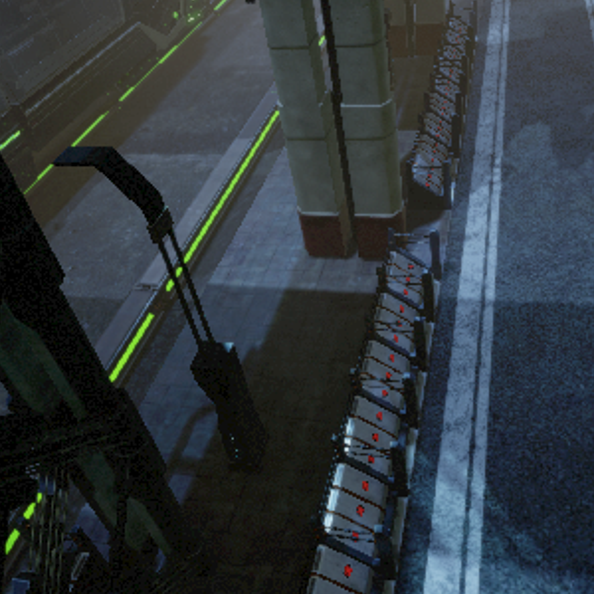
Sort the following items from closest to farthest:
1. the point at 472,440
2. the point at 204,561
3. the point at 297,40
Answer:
the point at 204,561
the point at 472,440
the point at 297,40

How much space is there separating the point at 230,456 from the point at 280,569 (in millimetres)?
1820

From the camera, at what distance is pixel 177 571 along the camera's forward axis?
847cm

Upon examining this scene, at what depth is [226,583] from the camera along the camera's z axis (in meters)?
9.18

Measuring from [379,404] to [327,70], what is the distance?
14.8 m

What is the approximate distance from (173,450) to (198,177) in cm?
1070

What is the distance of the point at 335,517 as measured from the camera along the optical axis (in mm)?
8768

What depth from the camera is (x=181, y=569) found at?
28.0ft

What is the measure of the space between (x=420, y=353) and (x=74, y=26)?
18.1 metres

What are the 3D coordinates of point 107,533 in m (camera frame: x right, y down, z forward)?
(-2.55, 3.23, 9.31)

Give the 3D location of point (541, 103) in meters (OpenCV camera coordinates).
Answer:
(7.11, -5.60, 17.38)

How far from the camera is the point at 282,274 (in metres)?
13.8

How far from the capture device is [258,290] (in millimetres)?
13576

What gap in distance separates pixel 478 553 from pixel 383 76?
771cm

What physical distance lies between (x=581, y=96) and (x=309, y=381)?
485 inches

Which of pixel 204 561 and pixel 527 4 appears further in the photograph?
pixel 527 4

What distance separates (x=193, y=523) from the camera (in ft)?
32.6

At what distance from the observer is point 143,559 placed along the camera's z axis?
932 cm

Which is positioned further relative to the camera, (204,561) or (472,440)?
(472,440)

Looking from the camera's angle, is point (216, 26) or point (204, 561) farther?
point (216, 26)

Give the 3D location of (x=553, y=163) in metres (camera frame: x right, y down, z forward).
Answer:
(6.45, -3.36, 15.13)

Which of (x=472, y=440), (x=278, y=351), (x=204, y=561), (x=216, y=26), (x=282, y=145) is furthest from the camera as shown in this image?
(x=216, y=26)

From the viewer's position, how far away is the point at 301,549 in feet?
30.5
